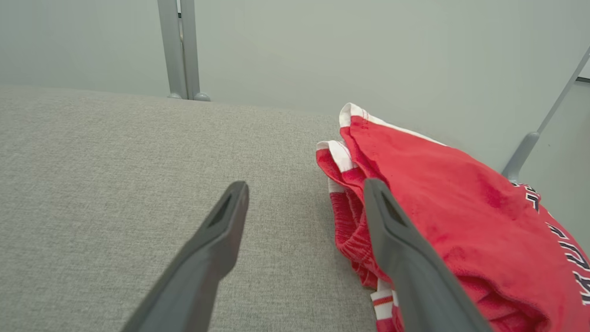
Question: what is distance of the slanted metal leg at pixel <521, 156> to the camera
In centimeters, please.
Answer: 87 cm.

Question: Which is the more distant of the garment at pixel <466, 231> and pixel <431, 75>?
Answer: Pixel <431, 75>.

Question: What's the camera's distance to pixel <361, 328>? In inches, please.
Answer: 7 in.

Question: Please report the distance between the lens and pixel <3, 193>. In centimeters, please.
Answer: 22 cm.

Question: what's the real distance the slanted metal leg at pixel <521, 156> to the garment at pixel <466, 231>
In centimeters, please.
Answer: 90 cm.

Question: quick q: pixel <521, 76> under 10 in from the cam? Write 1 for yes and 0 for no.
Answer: 0

